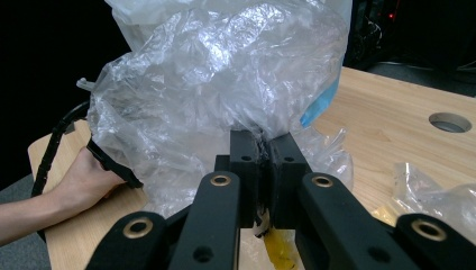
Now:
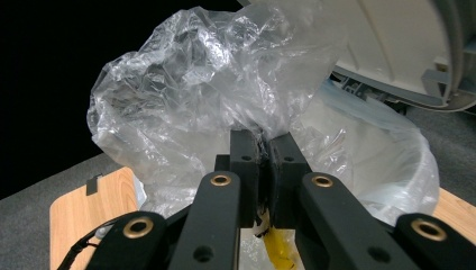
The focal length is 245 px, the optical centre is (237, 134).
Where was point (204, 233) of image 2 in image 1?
on the gripper
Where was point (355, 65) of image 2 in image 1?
out of view
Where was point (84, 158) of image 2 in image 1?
hidden
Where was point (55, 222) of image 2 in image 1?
[35, 157]
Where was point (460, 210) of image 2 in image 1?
[402, 88]
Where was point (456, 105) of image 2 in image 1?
out of view
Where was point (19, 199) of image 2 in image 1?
out of view
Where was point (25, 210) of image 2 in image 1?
out of view
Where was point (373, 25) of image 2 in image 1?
out of view
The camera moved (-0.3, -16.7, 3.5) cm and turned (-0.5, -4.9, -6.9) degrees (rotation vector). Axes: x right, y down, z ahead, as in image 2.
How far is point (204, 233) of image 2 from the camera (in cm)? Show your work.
Same point in image 1: it moves with the camera, so can't triangulate
Depth by eye ≈ 5.3 cm
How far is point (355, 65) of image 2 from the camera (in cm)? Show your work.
Same point in image 1: out of view, so can't triangulate
Depth by eye ≈ 20.7 cm
